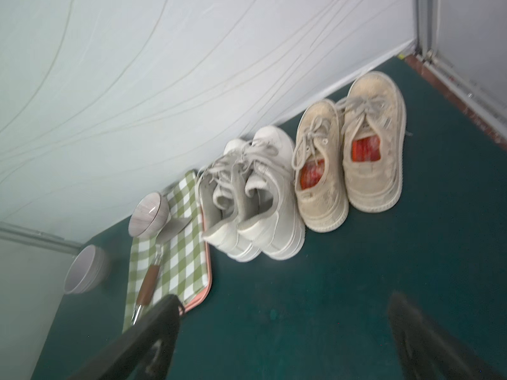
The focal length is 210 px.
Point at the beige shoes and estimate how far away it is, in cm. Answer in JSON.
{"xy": [326, 196], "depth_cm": 31.1}
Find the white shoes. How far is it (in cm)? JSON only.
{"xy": [267, 223], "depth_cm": 29.9}
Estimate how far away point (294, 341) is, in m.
0.30
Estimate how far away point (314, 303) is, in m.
0.31
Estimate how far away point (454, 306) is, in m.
0.24
